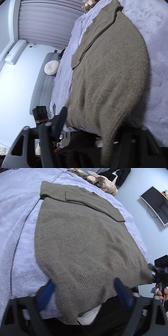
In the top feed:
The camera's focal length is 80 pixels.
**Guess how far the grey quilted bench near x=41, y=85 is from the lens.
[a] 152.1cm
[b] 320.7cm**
a

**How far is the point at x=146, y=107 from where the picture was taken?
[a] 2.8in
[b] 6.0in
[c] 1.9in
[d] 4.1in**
a

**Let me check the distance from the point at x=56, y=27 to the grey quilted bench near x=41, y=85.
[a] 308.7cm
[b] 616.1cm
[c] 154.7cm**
c

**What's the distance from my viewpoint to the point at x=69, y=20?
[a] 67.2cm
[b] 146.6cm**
b

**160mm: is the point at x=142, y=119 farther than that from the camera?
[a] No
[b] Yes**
a

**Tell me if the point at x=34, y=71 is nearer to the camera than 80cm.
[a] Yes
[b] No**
b

